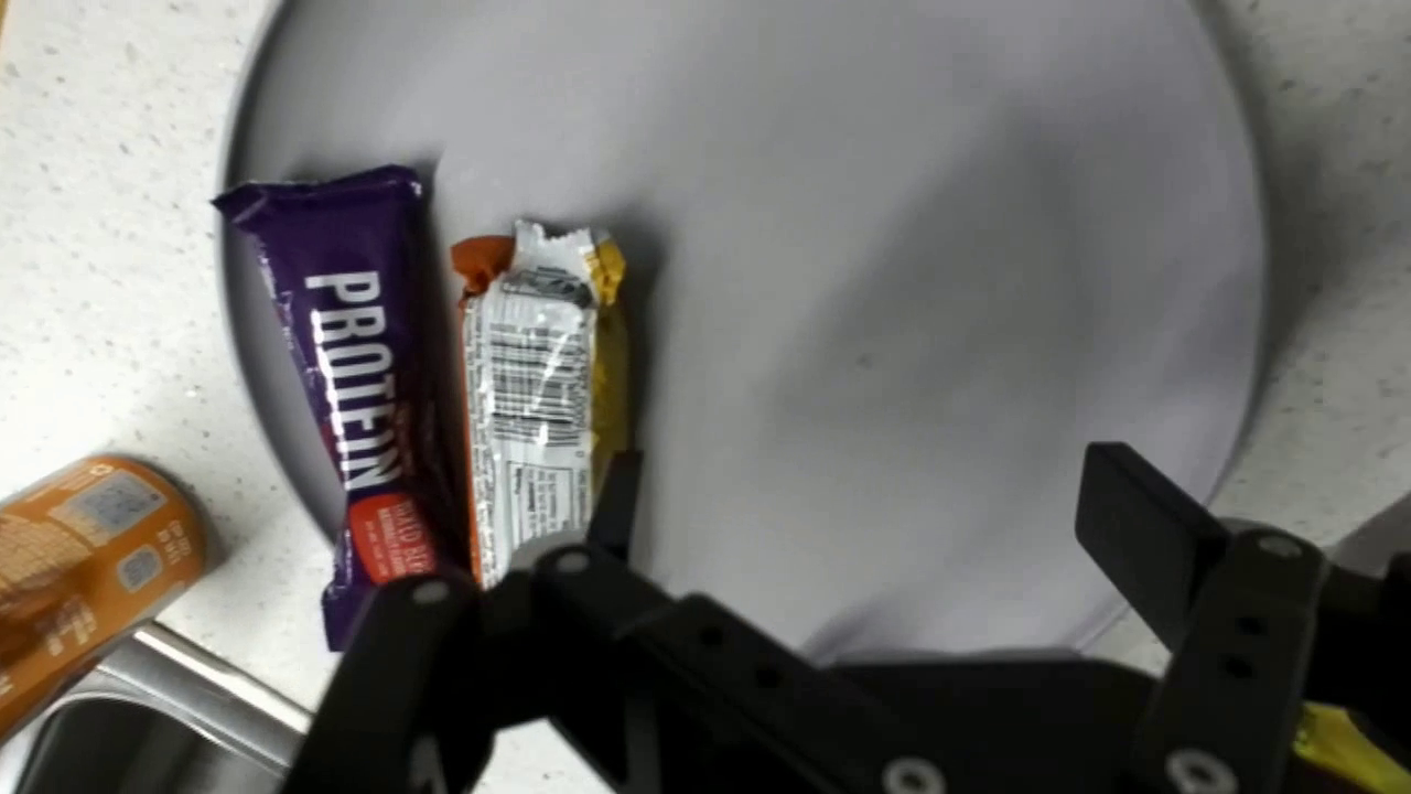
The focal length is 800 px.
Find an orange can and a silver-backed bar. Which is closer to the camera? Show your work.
Orange can: pixel (94, 578), depth ≈ 23.4 cm
Silver-backed bar: pixel (534, 408), depth ≈ 20.4 cm
Comparison: 20.4 < 23.4
Closer to the camera: silver-backed bar
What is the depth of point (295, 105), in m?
0.204
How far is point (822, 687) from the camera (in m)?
0.081
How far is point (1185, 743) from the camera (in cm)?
7.1
